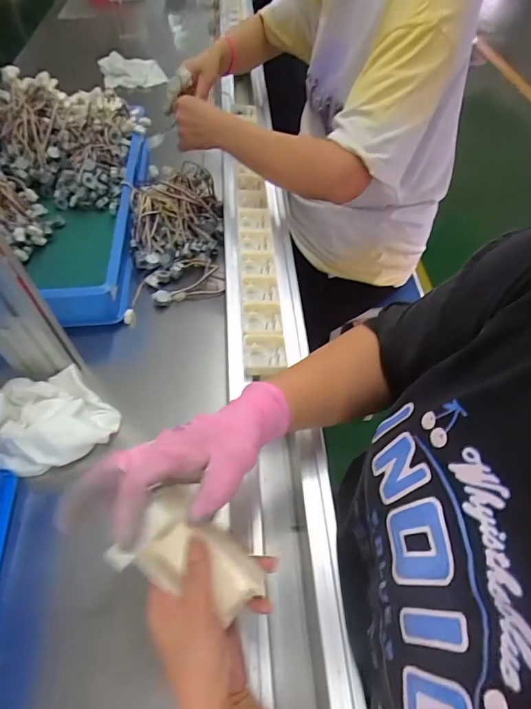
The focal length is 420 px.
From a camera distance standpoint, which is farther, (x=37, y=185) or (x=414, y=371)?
(x=37, y=185)

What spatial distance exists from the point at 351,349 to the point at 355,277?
48.9 centimetres

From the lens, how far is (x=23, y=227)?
0.784m

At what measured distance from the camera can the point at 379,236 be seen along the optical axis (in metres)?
0.829

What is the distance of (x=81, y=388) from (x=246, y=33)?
2.561 feet

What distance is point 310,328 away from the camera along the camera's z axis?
3.251 feet

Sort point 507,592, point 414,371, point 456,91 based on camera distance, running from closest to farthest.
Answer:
point 507,592, point 414,371, point 456,91

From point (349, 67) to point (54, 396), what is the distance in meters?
0.703

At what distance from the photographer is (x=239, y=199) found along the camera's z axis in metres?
0.707

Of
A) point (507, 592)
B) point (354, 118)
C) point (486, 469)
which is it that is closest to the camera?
point (507, 592)

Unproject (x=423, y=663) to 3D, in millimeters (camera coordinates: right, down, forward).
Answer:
(88, 172, 233)

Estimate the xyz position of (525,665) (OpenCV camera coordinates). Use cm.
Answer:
(11.9, 14.2, 19.1)

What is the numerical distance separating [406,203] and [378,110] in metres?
0.275

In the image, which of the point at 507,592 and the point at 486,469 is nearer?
the point at 507,592

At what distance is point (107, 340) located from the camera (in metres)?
0.751

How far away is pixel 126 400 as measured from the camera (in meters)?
0.801

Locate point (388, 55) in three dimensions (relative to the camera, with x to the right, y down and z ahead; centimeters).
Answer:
(16.3, -39.8, 55.6)

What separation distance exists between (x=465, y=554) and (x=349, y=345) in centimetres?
21.4

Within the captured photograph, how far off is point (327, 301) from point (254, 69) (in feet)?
1.832

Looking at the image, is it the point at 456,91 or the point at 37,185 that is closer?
the point at 456,91

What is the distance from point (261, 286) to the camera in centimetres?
58.8

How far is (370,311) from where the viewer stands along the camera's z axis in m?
0.983

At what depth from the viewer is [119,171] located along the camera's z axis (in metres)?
0.919
